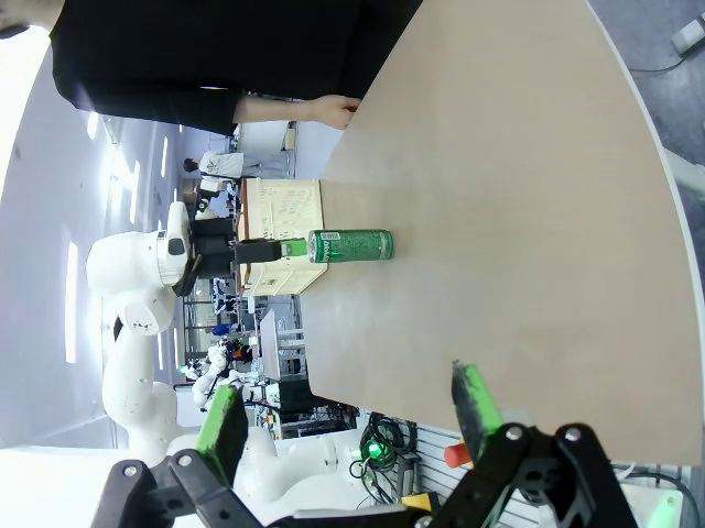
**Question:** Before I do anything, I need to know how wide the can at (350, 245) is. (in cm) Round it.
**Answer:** about 5 centimetres

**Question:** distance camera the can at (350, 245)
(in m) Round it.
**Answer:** about 0.62 metres

